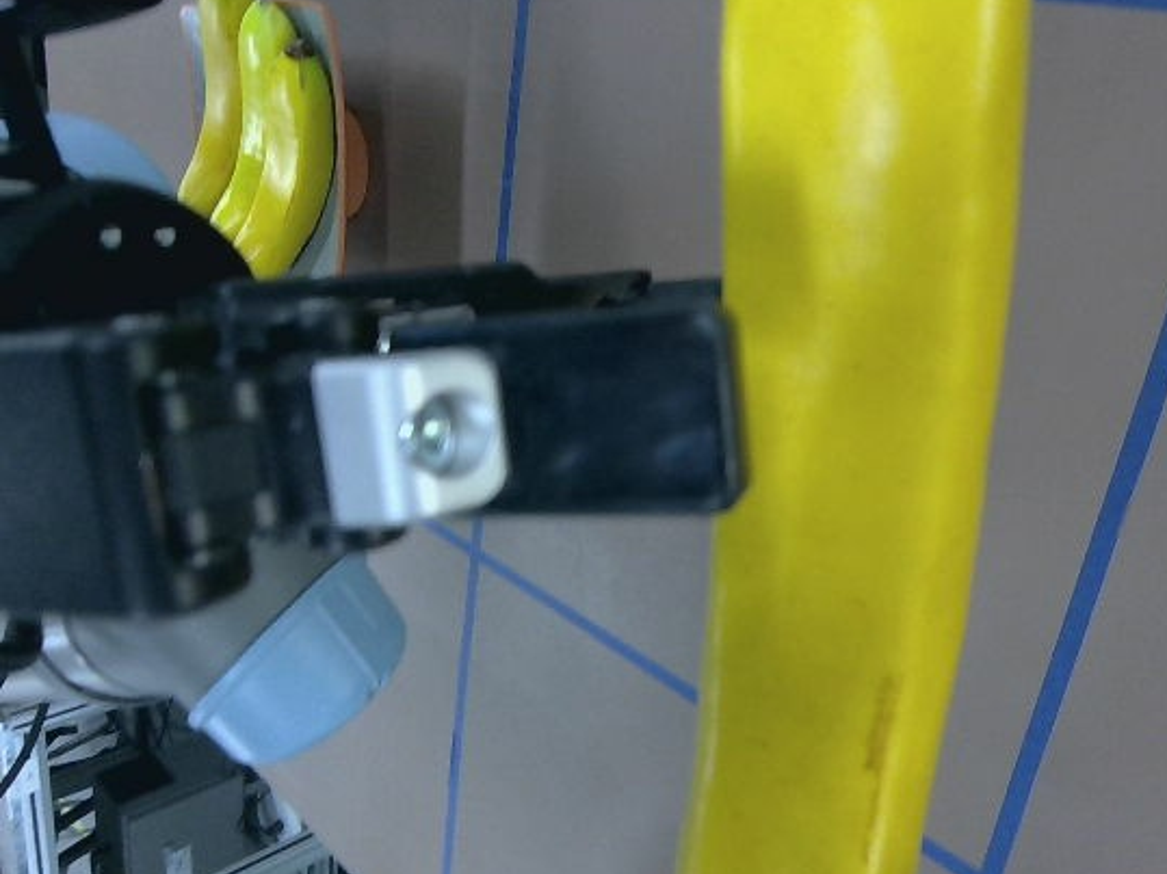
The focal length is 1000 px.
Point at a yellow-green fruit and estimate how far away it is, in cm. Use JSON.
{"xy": [267, 29], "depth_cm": 63.5}
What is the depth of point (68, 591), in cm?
9.5
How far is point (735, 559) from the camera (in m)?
0.13
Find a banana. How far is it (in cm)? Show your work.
Location: (299, 120)
Edges: (265, 156), (331, 168)
Size in pixels = √((331 - 265)² + (168 - 156)²) = 67 px
True size ≈ 4.6 cm
Distance from the camera = focal length × true size / size in pixels = 1000 × 4.6 / 67 = 68.7 cm
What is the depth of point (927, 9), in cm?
10.8
